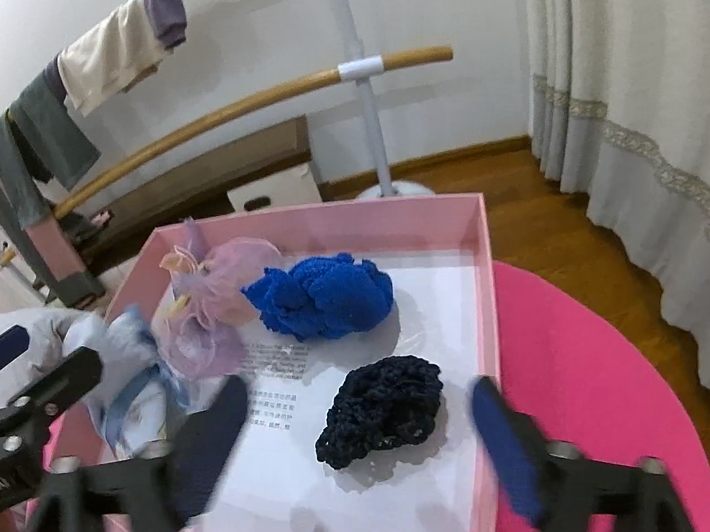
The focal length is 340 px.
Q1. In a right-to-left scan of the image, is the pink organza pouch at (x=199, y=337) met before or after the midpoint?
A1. After

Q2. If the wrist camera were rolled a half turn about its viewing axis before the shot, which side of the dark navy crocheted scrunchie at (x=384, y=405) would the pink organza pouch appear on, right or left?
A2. Right

